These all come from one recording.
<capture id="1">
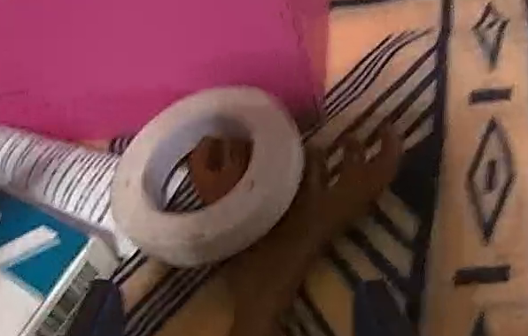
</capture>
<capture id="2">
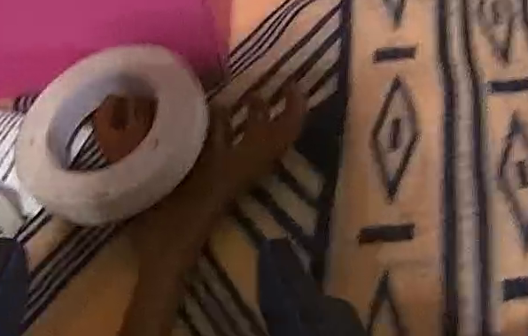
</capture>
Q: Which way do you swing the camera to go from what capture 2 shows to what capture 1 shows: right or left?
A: Left.
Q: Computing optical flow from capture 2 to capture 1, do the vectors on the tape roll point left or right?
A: Right.
